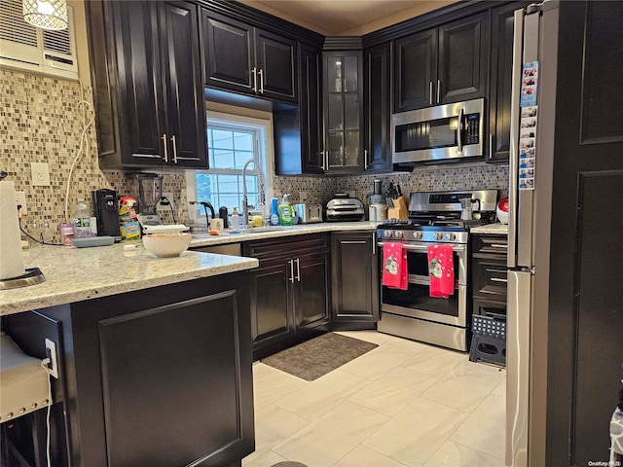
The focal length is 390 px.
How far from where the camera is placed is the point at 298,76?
3373mm

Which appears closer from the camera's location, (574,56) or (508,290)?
(574,56)

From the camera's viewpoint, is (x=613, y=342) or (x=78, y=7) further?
(x=78, y=7)

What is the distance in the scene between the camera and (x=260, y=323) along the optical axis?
2.76 metres

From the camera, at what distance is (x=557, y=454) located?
141 cm

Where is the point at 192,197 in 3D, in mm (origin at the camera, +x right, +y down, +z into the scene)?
(-940, -280, 3076)

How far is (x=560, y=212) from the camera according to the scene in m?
1.34

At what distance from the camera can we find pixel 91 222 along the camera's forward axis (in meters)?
2.32

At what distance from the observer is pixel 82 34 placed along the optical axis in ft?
8.04

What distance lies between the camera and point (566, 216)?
1325mm

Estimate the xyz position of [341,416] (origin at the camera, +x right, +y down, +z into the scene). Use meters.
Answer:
(0.16, 0.96, 2.05)

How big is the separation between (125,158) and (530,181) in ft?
7.10

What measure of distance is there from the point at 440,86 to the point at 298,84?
118 centimetres

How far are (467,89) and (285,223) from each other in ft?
6.05

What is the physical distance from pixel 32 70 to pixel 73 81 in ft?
0.73

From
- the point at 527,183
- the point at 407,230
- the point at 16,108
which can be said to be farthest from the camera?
the point at 407,230

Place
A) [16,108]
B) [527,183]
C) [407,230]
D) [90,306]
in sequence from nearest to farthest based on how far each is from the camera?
[90,306] < [527,183] < [16,108] < [407,230]

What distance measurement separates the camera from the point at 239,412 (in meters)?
1.59

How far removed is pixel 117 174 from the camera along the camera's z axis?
8.69ft

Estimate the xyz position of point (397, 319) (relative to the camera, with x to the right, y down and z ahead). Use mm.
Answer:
(706, 706, 3199)

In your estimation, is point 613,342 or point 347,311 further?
point 347,311

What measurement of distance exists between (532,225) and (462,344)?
5.55 feet

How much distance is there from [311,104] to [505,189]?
1808 millimetres
